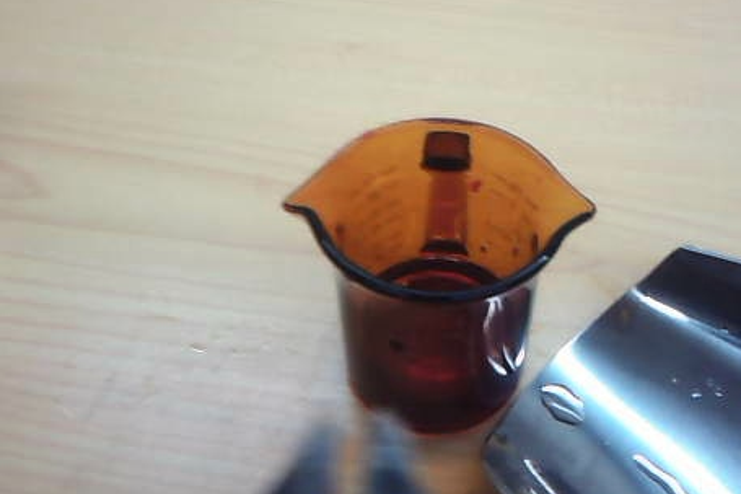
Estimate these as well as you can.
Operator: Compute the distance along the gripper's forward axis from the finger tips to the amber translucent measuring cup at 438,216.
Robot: 10.4 cm ahead.
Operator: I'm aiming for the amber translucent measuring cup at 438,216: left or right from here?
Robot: Hmm, right.
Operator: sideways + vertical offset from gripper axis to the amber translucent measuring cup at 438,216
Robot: You'd move 1.1 cm to the right and 4.4 cm down.
